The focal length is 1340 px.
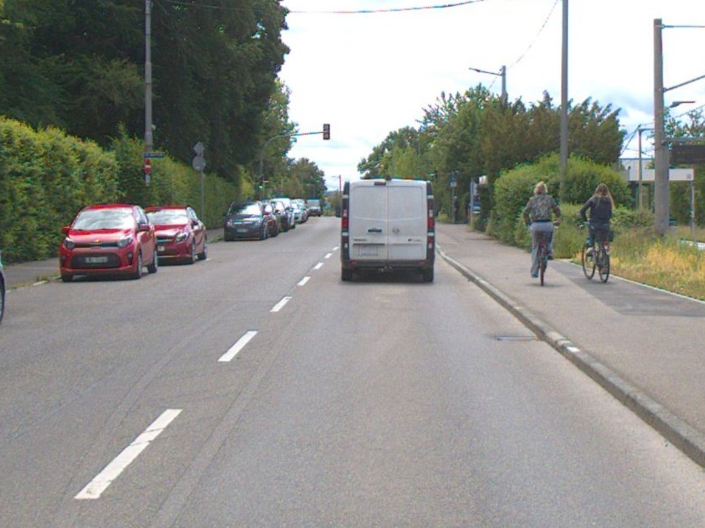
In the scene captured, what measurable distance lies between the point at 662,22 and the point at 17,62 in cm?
3024

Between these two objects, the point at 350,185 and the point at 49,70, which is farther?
the point at 49,70

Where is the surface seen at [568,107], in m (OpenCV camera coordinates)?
(7.82, -5.41, 48.16)

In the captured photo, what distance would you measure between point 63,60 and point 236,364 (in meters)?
53.2

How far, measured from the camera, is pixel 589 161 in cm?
5462

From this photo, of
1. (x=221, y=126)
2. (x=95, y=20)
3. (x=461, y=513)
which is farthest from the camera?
(x=221, y=126)

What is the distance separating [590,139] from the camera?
2181 inches

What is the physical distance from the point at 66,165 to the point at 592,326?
23961mm

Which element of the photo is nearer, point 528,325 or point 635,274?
point 528,325

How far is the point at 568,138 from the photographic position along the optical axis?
48.2 m

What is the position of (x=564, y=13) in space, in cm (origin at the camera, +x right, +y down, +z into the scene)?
(767, -866, 4804)

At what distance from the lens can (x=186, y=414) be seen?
10.1m

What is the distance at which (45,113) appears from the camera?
56.3 metres

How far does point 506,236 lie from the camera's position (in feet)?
171

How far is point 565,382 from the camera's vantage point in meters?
12.1

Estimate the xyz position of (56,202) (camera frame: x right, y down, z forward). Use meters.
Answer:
(-7.93, -1.59, 36.49)

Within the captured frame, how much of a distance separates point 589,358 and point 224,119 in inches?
2540

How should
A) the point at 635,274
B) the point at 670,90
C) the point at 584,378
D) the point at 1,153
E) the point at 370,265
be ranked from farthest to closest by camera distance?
the point at 670,90 > the point at 1,153 > the point at 635,274 > the point at 370,265 > the point at 584,378

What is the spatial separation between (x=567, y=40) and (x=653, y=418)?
130ft

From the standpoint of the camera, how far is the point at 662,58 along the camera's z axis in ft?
121

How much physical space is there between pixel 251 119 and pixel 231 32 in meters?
12.7

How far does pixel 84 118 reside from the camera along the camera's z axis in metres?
64.0
